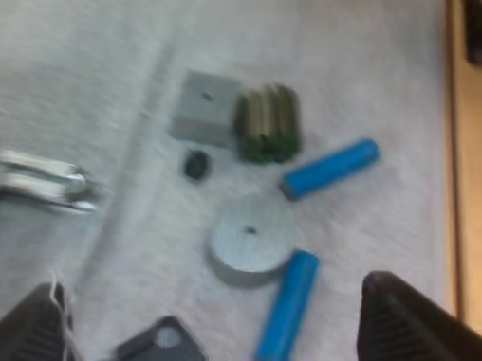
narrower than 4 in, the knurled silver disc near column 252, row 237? Yes.
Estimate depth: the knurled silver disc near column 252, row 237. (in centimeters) 31.5 cm or so.
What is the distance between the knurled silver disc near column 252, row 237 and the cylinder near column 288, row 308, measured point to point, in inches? Just about 1.6 in.
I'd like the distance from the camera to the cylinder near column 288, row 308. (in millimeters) Depth: 304 mm.
